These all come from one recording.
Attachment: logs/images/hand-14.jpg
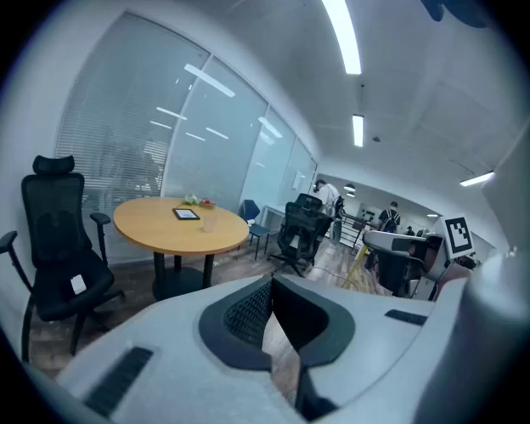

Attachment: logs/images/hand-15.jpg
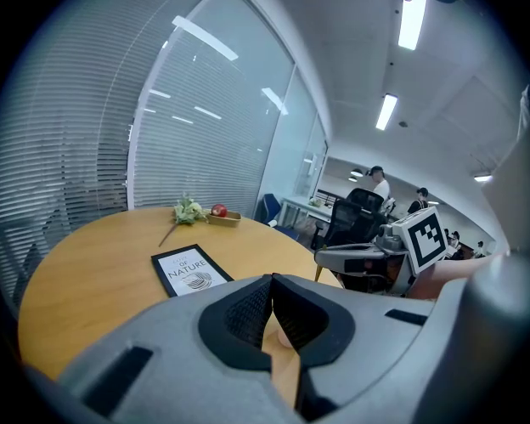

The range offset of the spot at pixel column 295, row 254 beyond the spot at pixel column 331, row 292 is 47.3 cm.
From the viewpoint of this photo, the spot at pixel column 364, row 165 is 313.0 cm away.
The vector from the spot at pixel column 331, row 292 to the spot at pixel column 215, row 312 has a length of 7.0 cm.
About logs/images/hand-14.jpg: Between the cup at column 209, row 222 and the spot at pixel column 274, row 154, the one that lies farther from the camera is the spot at pixel column 274, row 154.
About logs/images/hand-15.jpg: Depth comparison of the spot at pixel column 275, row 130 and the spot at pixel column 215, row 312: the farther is the spot at pixel column 275, row 130.
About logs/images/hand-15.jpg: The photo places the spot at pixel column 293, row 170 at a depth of 189.5 cm.
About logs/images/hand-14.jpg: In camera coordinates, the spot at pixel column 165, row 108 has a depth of 82.1 cm.
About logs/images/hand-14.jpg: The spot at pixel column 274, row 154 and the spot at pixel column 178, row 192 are 168.0 cm apart.
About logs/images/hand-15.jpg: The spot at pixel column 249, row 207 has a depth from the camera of 132.7 cm.
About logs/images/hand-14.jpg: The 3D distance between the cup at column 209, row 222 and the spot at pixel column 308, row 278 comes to 165.6 cm.
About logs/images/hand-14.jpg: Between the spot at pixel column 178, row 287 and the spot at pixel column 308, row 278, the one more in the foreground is the spot at pixel column 178, row 287.
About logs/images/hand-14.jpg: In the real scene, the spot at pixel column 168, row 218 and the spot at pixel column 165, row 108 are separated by 105.7 cm, point to point.
